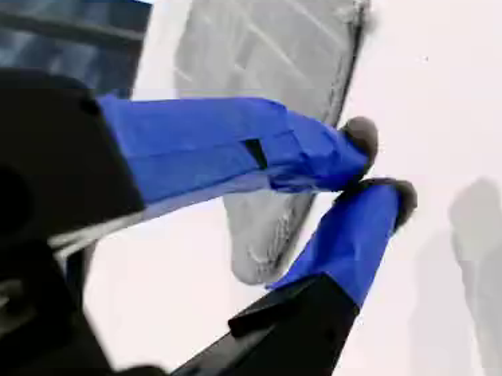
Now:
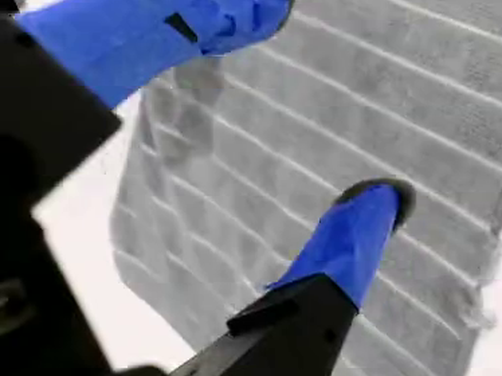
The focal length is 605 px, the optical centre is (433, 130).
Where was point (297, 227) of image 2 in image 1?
out of view
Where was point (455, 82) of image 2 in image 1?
out of view
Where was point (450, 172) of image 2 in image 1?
out of view
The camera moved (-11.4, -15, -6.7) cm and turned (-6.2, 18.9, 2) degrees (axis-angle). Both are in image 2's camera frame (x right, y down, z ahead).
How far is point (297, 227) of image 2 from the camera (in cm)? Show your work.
Match in image 1: out of view, so can't triangulate
Depth ≈ 32.3 cm
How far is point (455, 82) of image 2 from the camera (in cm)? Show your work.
Match in image 1: out of view, so can't triangulate
Depth ≈ 26.4 cm
